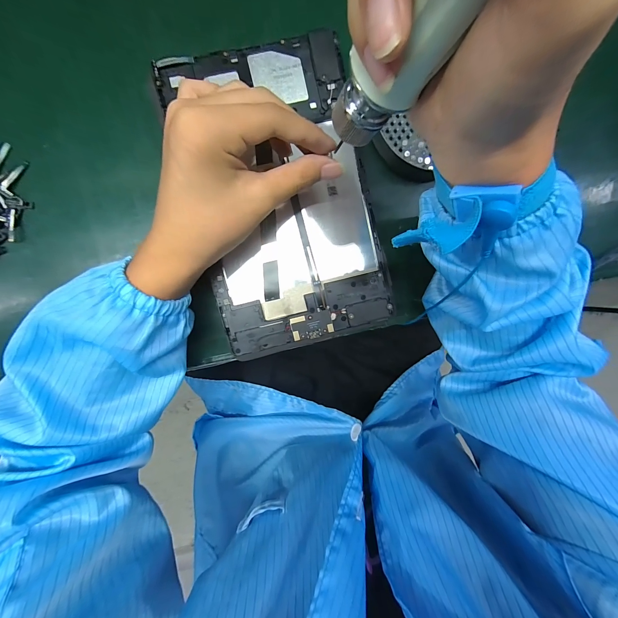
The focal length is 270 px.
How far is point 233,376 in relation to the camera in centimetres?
41.0

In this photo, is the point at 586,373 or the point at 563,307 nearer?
the point at 563,307

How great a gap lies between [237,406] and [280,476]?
17.3 centimetres

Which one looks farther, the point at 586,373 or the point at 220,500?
the point at 220,500

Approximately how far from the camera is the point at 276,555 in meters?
0.186

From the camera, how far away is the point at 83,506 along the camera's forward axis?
0.633ft

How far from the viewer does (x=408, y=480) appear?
23.0cm

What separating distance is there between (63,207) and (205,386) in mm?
304

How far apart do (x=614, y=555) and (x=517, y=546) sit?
0.051 metres

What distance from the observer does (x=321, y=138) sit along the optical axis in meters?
0.165

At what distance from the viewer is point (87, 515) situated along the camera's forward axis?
19.2cm

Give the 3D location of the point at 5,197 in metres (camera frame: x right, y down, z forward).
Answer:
(-0.261, -0.096, 0.230)

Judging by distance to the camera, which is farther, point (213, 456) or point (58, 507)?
point (213, 456)

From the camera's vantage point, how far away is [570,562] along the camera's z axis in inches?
6.33

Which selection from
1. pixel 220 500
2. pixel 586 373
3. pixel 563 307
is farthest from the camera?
pixel 220 500

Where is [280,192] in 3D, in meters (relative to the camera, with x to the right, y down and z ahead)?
(-0.018, -0.075, 0.173)

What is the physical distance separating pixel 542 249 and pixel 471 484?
224 mm

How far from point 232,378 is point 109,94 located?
0.342 m

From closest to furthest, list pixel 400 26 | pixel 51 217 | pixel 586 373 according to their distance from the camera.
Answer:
pixel 400 26 → pixel 586 373 → pixel 51 217

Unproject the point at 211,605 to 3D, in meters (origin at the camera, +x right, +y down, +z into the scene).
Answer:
(-0.058, 0.178, 0.160)

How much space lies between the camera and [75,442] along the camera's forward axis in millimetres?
188

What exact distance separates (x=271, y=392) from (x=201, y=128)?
320 millimetres

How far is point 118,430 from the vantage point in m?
0.207
